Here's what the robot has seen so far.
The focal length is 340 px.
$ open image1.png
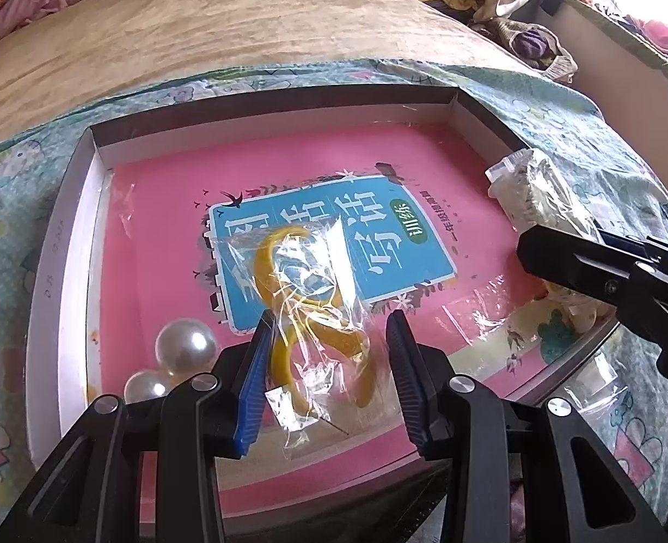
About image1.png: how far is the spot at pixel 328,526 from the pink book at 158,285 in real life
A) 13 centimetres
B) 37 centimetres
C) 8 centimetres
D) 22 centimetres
A

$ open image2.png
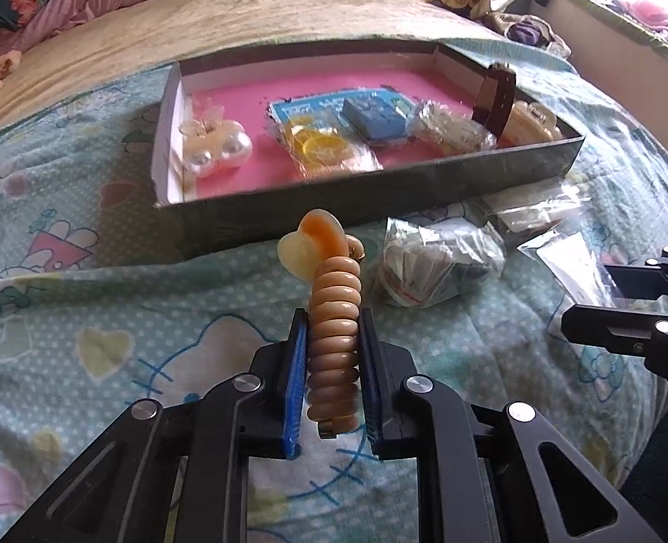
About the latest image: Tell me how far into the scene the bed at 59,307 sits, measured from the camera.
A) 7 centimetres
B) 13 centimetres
B

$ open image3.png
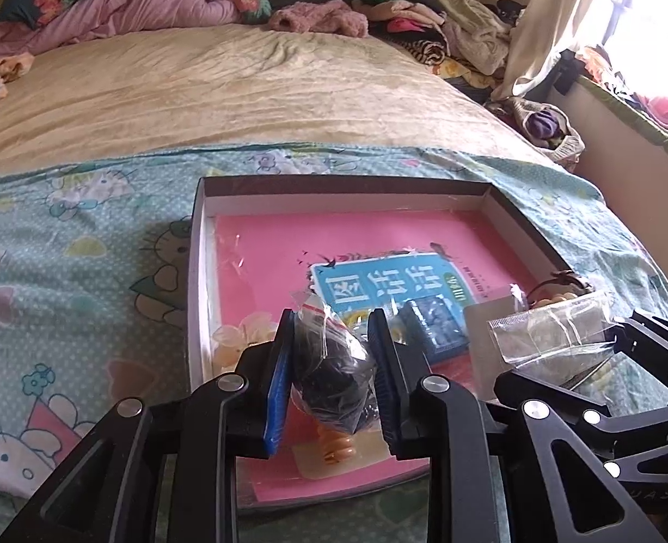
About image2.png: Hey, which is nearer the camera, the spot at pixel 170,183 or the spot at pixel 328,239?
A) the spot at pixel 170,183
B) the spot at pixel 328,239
B

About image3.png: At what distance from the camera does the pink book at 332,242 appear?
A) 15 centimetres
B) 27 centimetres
B

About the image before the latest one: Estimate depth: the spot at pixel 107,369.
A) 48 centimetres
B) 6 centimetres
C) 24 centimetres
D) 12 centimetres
D

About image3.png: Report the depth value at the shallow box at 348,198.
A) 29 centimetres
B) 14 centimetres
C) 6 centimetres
A

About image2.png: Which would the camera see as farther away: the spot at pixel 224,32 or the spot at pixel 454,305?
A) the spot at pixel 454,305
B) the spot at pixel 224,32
B

